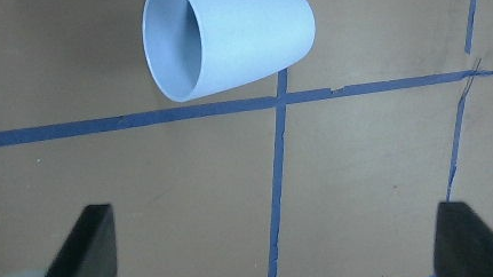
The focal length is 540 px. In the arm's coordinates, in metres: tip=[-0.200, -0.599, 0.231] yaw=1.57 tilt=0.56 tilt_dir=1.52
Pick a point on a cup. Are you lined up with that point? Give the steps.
Cup: pixel (217, 36)
Going straight down, the gripper lands at: (70, 72)
Gap right in the picture ≈ 0.070 m
Gap up in the picture ≈ 0.027 m
Picture right, in the arm's axes = (cos(yaw), sin(yaw)) = (cos(1.57), sin(1.57)) = (0.001, 1.000)
Picture up, in the arm's axes = (-sin(yaw), cos(yaw)) = (-1.000, 0.001)
Move = gap right * picture right + gap up * picture up = 0.070 * (0.001, 1.000) + 0.027 * (-1.000, 0.001) = (-0.027, 0.070) m
Target = tip + move = (-0.200, -0.599) + (-0.027, 0.070) = (-0.227, -0.529) m
Distance to move = sqrt((-0.027)^2 + 0.070^2) = 0.075 m
Lined up (within 0.02 m)? 0.075 >= 0.02, so no
